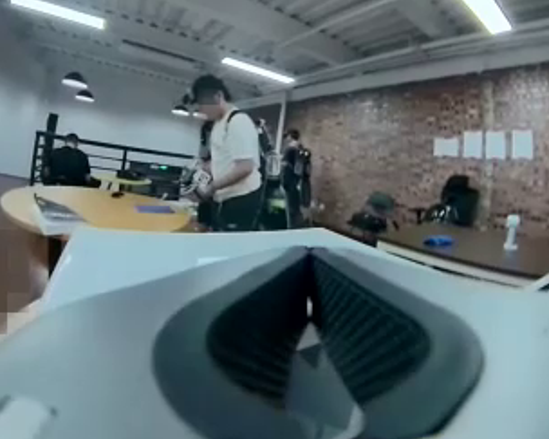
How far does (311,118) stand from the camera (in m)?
4.688

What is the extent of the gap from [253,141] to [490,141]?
259.2 centimetres

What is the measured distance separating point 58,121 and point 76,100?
1.663 feet

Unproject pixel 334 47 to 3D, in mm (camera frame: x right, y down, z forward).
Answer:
(850, -2381, 3230)

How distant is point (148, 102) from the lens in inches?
173.75

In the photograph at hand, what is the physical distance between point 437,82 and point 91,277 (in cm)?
369.0

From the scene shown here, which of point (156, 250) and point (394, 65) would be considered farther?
point (394, 65)

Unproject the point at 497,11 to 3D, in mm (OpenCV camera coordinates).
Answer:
(1629, -1345, 1163)

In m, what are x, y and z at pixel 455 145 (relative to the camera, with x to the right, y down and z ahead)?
(2.092, -0.721, 2.667)

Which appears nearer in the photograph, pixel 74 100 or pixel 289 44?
pixel 289 44

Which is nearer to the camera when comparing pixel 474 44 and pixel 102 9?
pixel 474 44

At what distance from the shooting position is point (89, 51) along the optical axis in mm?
3620

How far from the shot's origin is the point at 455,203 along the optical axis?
8.077 feet

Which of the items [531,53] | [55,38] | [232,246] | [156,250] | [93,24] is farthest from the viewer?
[55,38]

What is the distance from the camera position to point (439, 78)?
2.669m

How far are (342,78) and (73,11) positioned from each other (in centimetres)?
397.8

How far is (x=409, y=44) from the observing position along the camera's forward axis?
9.458 feet

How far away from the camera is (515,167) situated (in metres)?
2.172

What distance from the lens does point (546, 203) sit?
6.500ft

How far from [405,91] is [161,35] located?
3927mm

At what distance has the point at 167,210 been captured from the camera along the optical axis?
5.174 feet

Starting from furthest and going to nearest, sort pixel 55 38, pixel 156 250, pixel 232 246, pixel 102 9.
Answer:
pixel 55 38
pixel 102 9
pixel 232 246
pixel 156 250

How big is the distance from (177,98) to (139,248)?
199.05 inches
